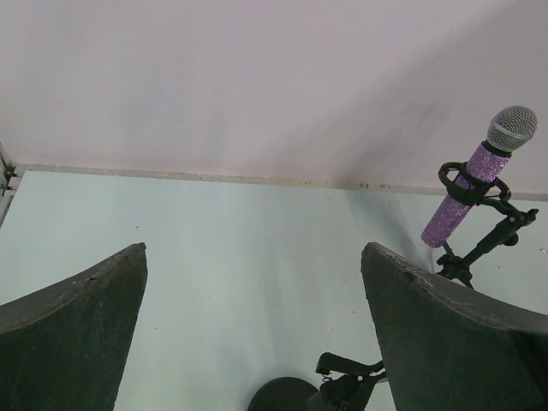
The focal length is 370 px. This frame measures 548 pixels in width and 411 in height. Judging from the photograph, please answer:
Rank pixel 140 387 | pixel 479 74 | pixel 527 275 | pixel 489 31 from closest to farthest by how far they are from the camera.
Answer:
1. pixel 140 387
2. pixel 489 31
3. pixel 479 74
4. pixel 527 275

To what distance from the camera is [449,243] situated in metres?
0.691

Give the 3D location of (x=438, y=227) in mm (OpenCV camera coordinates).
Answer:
(257, 34, 586)

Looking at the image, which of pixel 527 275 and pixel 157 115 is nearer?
pixel 157 115

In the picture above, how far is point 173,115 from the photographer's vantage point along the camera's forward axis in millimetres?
574

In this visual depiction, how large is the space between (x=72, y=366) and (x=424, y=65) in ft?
1.980

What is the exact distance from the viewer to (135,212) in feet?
1.928

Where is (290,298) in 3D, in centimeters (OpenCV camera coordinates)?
(2.4, 13.8, 55.1)

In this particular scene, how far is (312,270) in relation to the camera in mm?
591

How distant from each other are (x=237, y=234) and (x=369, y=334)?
0.252 metres

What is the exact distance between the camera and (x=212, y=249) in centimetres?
57.5

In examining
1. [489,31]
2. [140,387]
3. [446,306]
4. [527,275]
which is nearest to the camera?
[446,306]

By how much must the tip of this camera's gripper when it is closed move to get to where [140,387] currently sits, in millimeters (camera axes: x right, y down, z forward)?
(-152, 200, 284)

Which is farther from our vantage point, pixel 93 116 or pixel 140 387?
pixel 93 116

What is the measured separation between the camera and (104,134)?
587 millimetres

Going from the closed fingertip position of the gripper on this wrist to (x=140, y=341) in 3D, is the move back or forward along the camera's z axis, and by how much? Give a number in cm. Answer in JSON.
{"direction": "forward", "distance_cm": 31.7}

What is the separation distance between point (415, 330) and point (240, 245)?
0.500m

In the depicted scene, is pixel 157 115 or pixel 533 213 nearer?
pixel 533 213

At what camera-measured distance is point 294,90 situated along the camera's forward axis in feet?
1.865

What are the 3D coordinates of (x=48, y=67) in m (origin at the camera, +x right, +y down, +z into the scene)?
(-0.311, -0.190, 0.489)

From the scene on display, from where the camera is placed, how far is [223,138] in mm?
624

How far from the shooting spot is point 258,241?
60.3 cm

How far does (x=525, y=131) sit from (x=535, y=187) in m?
0.473

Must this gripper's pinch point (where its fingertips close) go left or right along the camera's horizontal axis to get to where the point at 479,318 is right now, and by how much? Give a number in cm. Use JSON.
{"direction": "right", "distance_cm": 5.0}

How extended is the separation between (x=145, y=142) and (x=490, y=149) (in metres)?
0.514

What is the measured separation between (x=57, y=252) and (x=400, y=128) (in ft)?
1.927

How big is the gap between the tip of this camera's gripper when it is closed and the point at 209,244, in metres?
0.443
